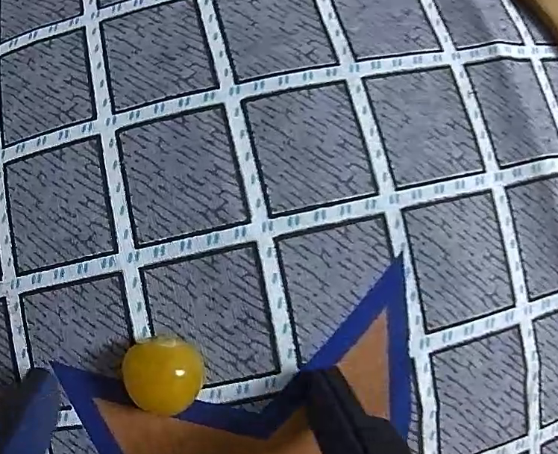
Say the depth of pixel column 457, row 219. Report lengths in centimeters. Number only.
13.5
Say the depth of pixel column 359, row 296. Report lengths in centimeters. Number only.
13.0
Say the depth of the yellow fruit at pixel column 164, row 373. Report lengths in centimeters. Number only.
10.8
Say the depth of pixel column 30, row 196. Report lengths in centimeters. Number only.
12.6
